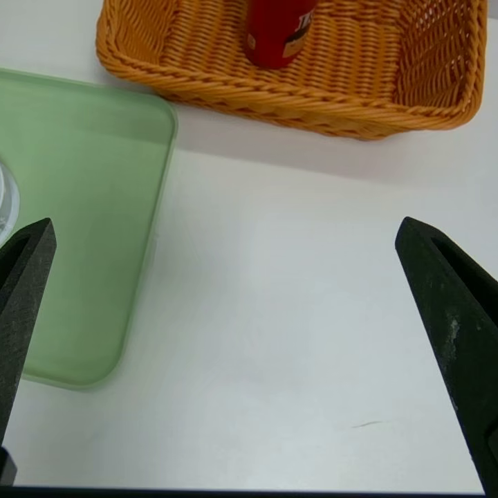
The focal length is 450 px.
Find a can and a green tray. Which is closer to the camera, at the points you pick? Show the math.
Can: pixel (284, 26), depth ≈ 37.3 cm
Green tray: pixel (79, 137), depth ≈ 42.1 cm
Compare the depths: 37.3 < 42.1
Closer: can
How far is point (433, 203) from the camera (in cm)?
40.2
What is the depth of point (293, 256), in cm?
38.9
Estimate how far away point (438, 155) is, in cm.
41.5
